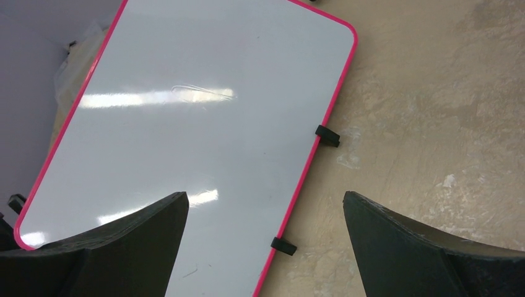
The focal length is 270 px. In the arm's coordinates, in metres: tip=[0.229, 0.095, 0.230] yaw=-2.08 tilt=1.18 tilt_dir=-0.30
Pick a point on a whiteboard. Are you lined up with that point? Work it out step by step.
Whiteboard: at (186, 142)
Going straight down, the gripper lands at: (345, 222)
Error right in the picture ≈ -0.161 m
Error up in the picture ≈ 0.095 m
Picture right, in the arm's axes = (cos(yaw), sin(yaw)) = (cos(-2.08), sin(-2.08)) = (-0.487, -0.873)
Picture up, in the arm's axes = (-sin(yaw), cos(yaw)) = (0.873, -0.487)
Move = error right × picture right + error up × picture up = -0.161 × (-0.487, -0.873) + 0.095 × (0.873, -0.487) = (0.161, 0.094) m
Goal = tip + move = (0.229, 0.095) + (0.161, 0.094) = (0.390, 0.189) m
Distance to move = √(0.161² + 0.094²) = 0.186 m
Lined up (within 0.02 m)? 0.186 ≥ 0.02, so no
